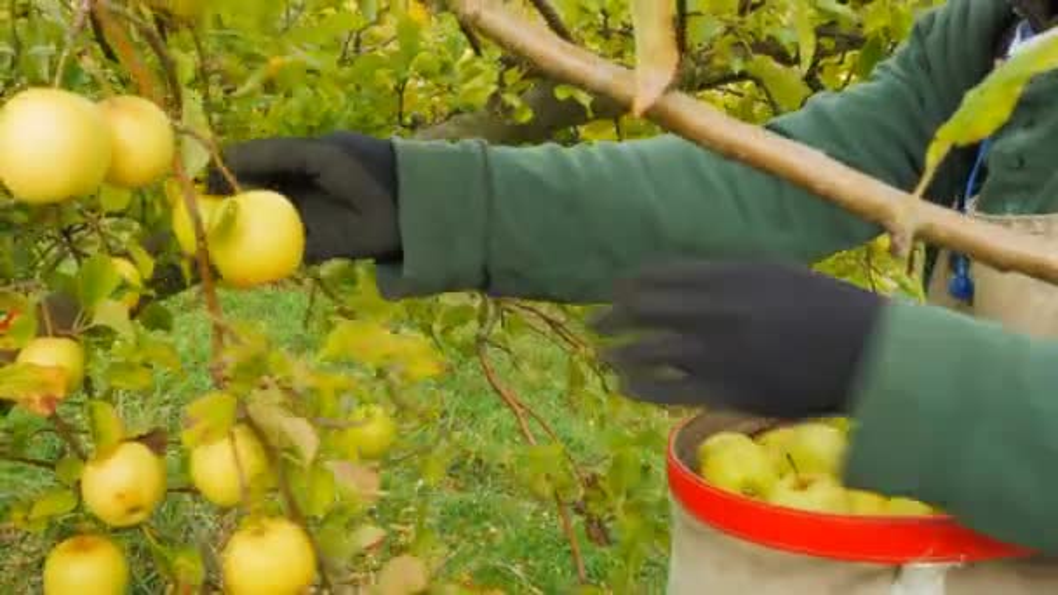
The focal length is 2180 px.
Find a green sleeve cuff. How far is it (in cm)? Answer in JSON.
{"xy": [439, 218], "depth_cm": 192.3}
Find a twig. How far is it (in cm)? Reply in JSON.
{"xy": [522, 427], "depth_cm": 217.1}
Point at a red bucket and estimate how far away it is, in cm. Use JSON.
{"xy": [808, 522], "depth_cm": 162.9}
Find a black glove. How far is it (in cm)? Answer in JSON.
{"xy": [742, 336], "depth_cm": 146.8}
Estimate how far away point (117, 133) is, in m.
1.478
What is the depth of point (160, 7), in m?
1.603
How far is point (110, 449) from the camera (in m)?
1.561
